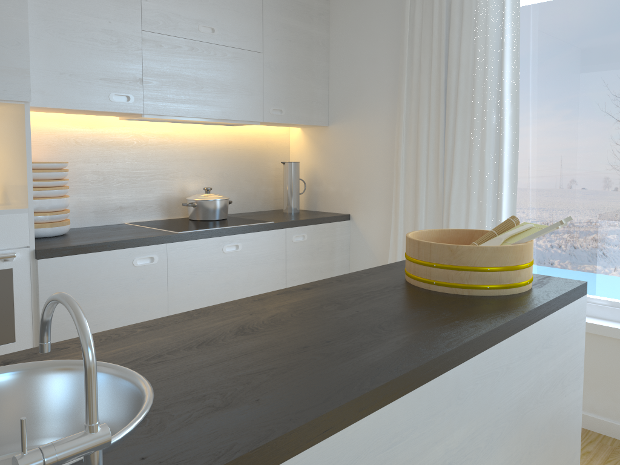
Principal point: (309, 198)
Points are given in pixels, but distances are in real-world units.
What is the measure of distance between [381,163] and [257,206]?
955mm

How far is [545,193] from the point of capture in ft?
9.23

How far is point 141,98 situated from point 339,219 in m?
1.49

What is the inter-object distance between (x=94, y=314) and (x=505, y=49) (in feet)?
7.80

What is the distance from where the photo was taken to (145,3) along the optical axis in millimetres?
2692

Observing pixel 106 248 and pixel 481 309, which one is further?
pixel 106 248

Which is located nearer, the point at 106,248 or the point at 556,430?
the point at 556,430

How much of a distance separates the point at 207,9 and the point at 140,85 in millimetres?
613

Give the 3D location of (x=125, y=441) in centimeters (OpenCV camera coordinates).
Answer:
(-24, 32, 71)

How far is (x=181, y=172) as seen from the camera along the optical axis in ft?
11.0

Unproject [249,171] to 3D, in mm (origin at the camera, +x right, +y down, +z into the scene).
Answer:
(-420, -193, 3740)

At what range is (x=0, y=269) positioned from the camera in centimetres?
212

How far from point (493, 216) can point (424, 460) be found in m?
2.05

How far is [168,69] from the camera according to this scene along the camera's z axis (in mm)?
2809

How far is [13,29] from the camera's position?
2090mm

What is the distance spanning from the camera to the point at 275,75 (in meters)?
3.34

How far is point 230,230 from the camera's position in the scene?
114 inches

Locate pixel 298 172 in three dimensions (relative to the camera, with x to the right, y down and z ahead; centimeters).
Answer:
(-8, -18, 373)

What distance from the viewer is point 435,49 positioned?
9.97 ft

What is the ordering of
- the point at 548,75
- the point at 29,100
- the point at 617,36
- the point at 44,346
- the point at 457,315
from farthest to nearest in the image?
the point at 548,75
the point at 617,36
the point at 29,100
the point at 457,315
the point at 44,346

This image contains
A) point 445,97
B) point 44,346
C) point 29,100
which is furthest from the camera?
point 445,97

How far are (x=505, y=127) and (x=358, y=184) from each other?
109 cm

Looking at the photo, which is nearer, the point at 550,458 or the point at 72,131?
the point at 550,458
